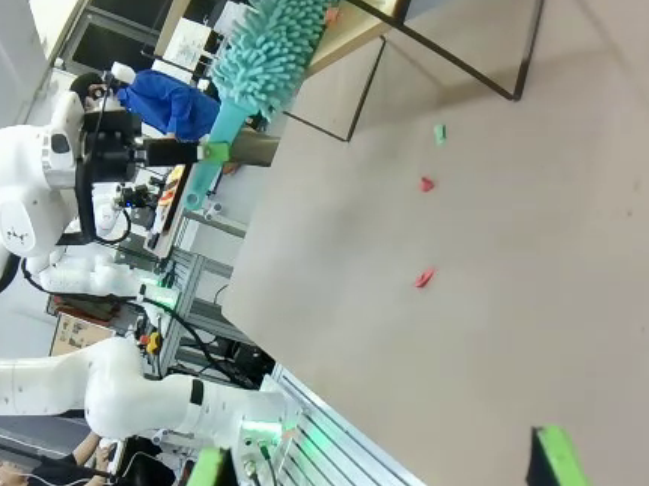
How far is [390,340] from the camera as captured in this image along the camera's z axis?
0.572 meters

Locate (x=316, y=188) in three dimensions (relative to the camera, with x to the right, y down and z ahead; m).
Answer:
(-0.012, -0.090, 0.902)

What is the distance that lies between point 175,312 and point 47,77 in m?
3.912

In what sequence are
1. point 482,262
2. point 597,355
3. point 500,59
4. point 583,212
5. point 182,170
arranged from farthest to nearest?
point 182,170
point 500,59
point 482,262
point 583,212
point 597,355

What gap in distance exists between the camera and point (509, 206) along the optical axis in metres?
0.481

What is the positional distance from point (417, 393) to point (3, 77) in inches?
180.50

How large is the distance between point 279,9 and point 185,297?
6.240ft

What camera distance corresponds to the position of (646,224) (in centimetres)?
34.2

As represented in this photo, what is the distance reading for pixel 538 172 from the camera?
1.517ft

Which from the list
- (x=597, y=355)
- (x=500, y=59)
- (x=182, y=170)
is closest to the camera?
(x=597, y=355)

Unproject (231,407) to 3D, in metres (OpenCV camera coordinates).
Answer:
(-0.175, 0.306, 0.986)

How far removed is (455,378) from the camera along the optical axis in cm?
46.4

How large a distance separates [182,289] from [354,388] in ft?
6.091

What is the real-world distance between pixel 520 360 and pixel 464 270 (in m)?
0.123

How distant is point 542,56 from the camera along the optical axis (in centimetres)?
50.3

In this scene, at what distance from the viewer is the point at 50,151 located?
0.561 meters

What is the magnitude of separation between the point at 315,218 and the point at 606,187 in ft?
1.758

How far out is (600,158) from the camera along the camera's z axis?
0.401m

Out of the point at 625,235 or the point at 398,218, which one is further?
the point at 398,218

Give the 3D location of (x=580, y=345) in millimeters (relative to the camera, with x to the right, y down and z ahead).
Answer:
(184, 70, 360)

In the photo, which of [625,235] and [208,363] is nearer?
[625,235]

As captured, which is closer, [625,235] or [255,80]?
[625,235]

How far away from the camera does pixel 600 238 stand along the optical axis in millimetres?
377
